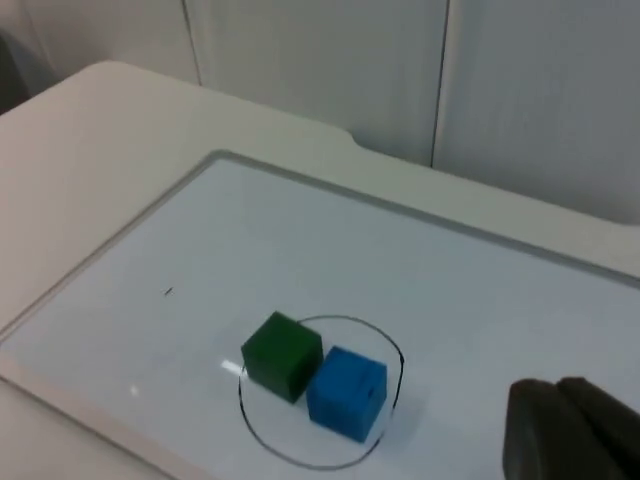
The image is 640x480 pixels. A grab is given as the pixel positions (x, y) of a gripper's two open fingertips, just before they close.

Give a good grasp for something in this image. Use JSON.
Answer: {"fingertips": [[297, 403], [397, 394]]}

